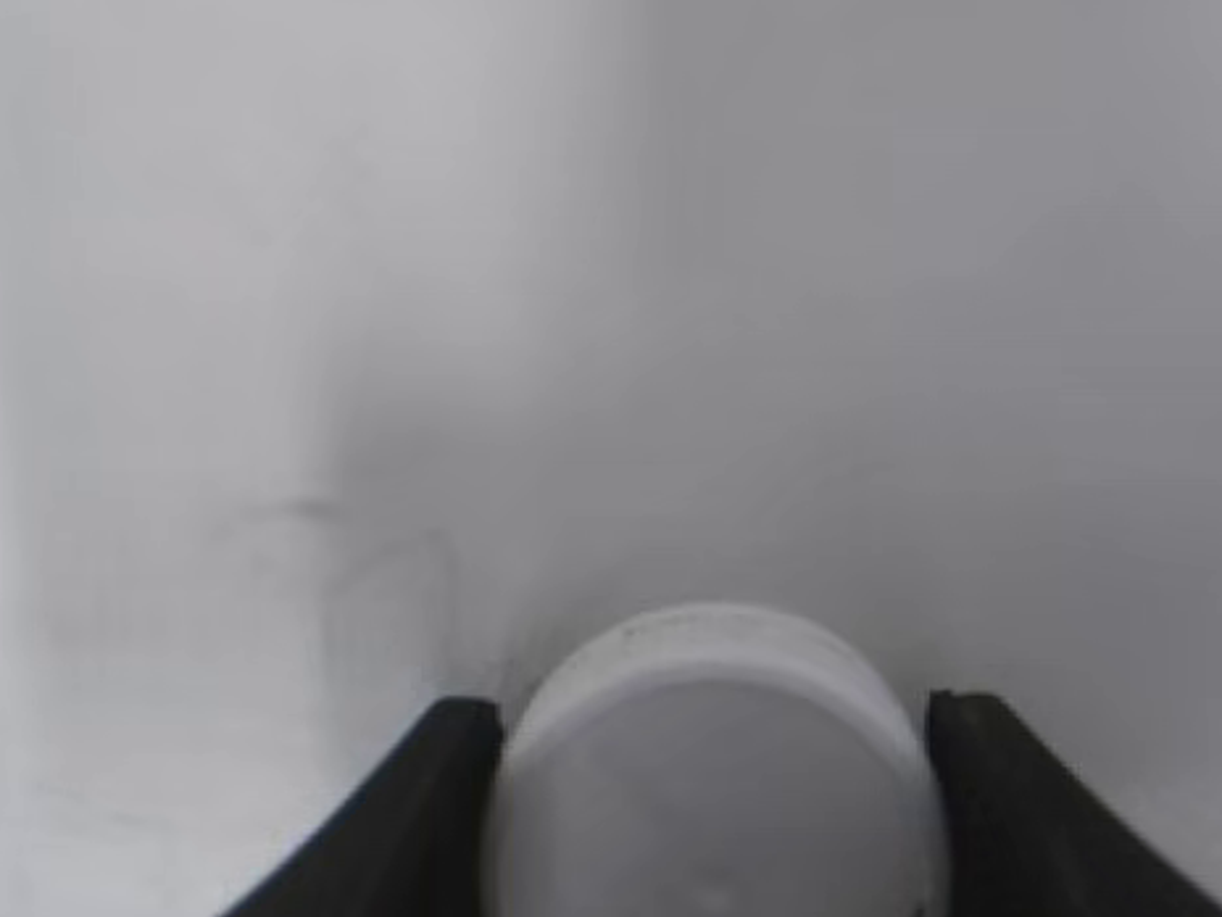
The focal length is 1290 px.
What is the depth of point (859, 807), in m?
0.102
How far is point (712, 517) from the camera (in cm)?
11.9
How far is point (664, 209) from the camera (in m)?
0.112
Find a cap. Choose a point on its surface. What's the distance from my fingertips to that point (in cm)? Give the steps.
Where the fingertips would meet: pixel (717, 795), depth ≈ 12.1 cm
Cap: pixel (712, 855), depth ≈ 10.2 cm
Forward = object depth - fingertip depth = 10.2 - 12.1 = -1.9 cm
Right of the fingertips ≈ 0.0 cm
Down from the fingertips ≈ 0.1 cm
Distance = √(forward² + right² + down²) = √((-1.9)² + 0.0² + 0.1²) = 1.9 cm
